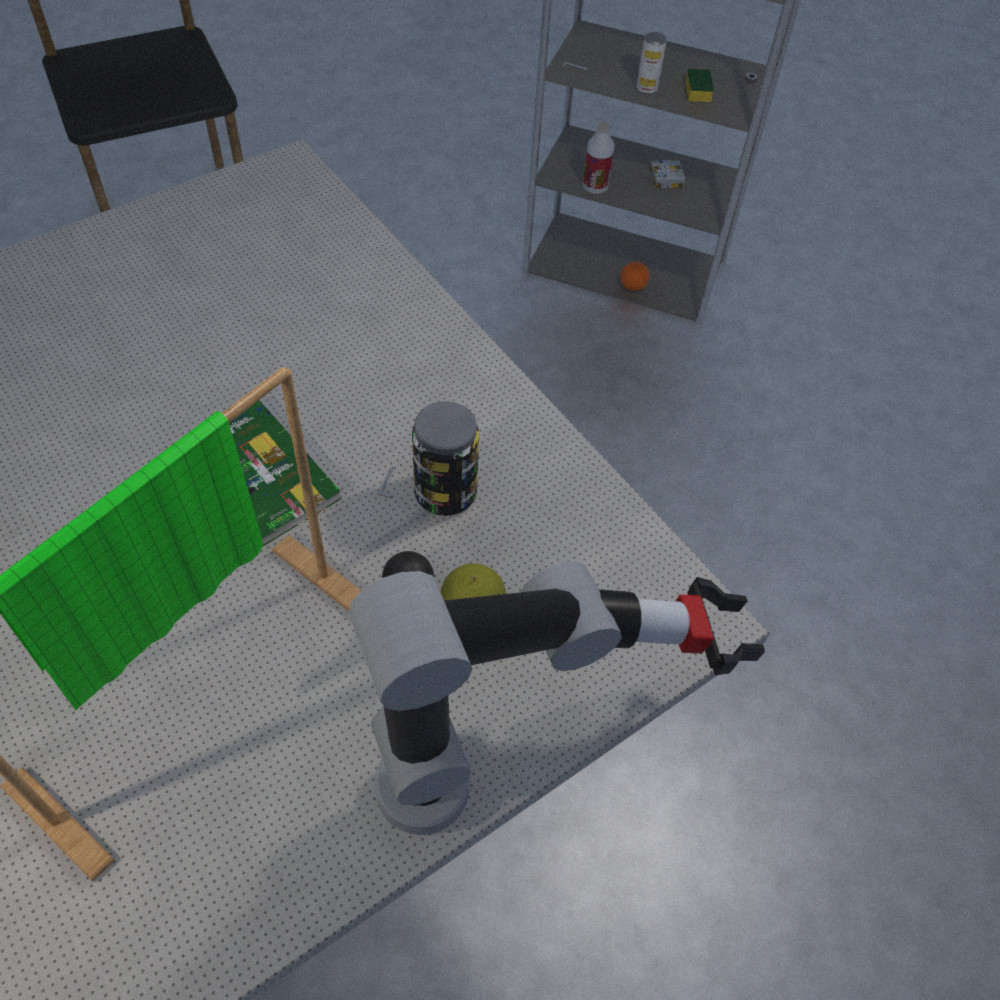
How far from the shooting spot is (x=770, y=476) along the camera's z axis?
2.611 meters

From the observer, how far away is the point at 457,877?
2000mm

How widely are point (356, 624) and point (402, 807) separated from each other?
349mm

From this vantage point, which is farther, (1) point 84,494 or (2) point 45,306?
(2) point 45,306

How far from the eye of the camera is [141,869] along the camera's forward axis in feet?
3.634

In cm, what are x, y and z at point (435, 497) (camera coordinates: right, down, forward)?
(-8.6, -0.3, 135.5)

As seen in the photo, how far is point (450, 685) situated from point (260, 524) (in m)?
0.573

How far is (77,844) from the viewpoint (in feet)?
3.636

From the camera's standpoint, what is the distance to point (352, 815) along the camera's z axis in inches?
45.32

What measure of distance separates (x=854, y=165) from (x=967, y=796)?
2145 millimetres

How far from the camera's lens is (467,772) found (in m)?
1.052

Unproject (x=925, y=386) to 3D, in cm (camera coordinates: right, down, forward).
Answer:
(117.8, -31.4, 281.7)

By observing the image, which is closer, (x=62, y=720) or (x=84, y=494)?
(x=62, y=720)

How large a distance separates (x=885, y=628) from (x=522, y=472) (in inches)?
51.55

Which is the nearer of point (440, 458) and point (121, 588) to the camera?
point (121, 588)

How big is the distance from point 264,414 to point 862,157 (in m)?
2.697

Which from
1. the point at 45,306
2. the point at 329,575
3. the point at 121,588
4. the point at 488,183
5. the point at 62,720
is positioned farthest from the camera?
the point at 488,183

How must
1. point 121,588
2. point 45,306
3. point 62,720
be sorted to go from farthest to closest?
point 45,306
point 62,720
point 121,588

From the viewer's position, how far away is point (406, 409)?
1.502 m

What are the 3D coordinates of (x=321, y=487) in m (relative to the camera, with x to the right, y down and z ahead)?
(-0.244, -0.017, 1.391)

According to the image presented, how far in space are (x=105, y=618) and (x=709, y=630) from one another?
2.058 feet

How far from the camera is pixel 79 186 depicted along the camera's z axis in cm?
315.7

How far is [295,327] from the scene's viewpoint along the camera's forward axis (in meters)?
1.589
